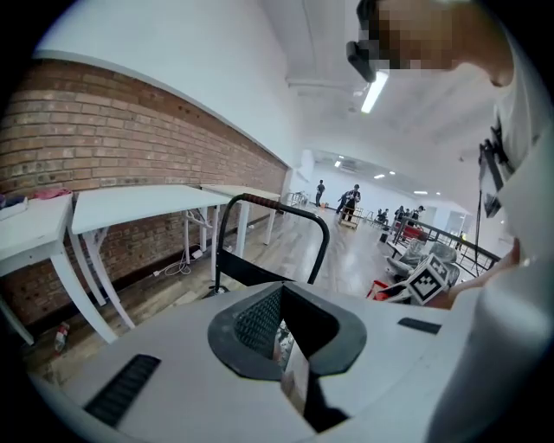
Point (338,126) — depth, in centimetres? 295.9 centimetres
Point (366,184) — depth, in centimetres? 443.8 centimetres
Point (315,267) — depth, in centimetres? 51.2 centimetres
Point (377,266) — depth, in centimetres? 191.9 centimetres
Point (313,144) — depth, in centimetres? 327.3 centimetres
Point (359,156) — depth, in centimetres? 295.1 centimetres
